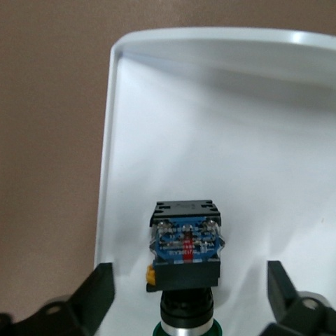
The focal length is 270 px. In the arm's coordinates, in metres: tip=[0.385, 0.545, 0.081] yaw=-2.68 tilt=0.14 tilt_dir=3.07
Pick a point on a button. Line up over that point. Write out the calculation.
Button: pixel (186, 269)
Where the gripper would land: (190, 267)
Offset right in the picture ≈ -0.004 m
Offset up in the picture ≈ 0.017 m
Picture right, in the arm's axes = (cos(yaw), sin(yaw)) = (cos(-2.68), sin(-2.68)) = (-0.895, -0.445)
Picture up, in the arm's axes = (-sin(yaw), cos(yaw)) = (0.445, -0.895)
Move = offset right * picture right + offset up * picture up = -0.004 * (-0.895, -0.445) + 0.017 * (0.445, -0.895) = (0.011, -0.013) m
New position = tip + move = (0.385, 0.545) + (0.011, -0.013) = (0.396, 0.532) m
Distance to move = sqrt(0.011^2 + (-0.013)^2) = 0.017 m
Lined up already (within 0.02 m)? 0.017 < 0.02, so yes
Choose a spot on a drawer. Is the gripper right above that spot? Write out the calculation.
Drawer: pixel (262, 140)
Where the gripper would land: (190, 267)
Offset right in the picture ≈ 0.045 m
Offset up in the picture ≈ 0.076 m
Picture right, in the arm's axes = (cos(yaw), sin(yaw)) = (cos(-2.68), sin(-2.68)) = (-0.895, -0.445)
Picture up, in the arm's axes = (-sin(yaw), cos(yaw)) = (0.445, -0.895)
Move = offset right * picture right + offset up * picture up = 0.045 * (-0.895, -0.445) + 0.076 * (0.445, -0.895) = (-0.006, -0.088) m
New position = tip + move = (0.385, 0.545) + (-0.006, -0.088) = (0.379, 0.457) m
Distance to move = sqrt((-0.006)^2 + (-0.088)^2) = 0.088 m
Lined up (within 0.02 m)? 0.088 >= 0.02, so no
